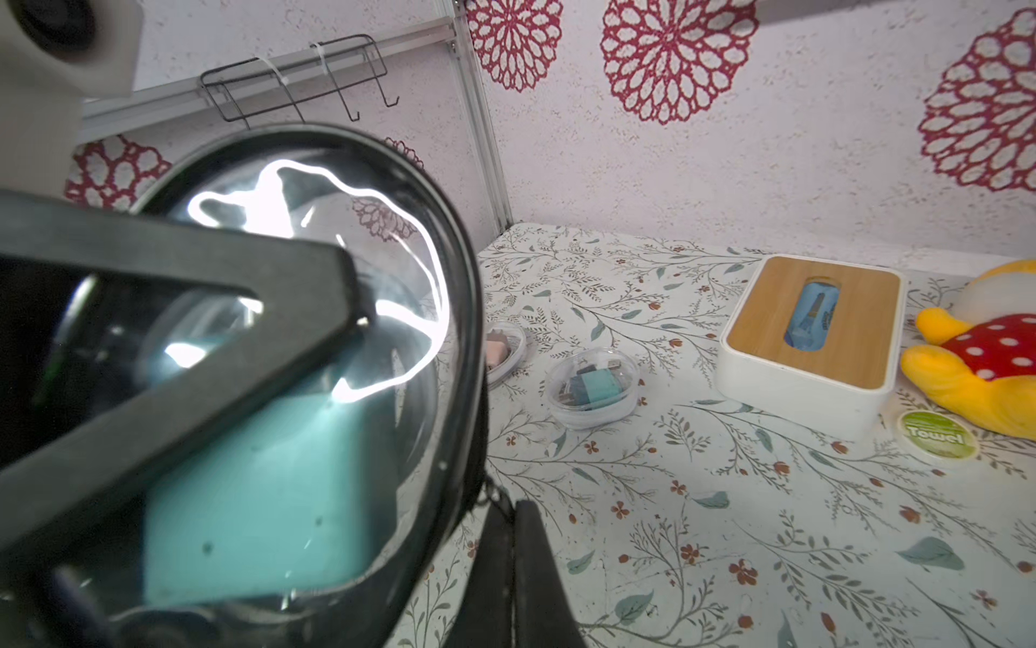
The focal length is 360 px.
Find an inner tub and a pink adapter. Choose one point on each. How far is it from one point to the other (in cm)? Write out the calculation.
Inner tub: pixel (627, 387), depth ≈ 37.6 cm
Pink adapter: pixel (497, 349), depth ≈ 47.3 cm
Difference in the image plane ≈ 14.2 cm
Depth difference = 47.3 - 37.6 = 9.7 cm
Total distance = sqrt(difference in the image plane^2 + depth difference^2) = sqrt(14.2^2 + 9.7^2) = 17.2 cm
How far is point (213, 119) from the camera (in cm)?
45.9
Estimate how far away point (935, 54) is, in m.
0.378
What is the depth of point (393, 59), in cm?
61.1
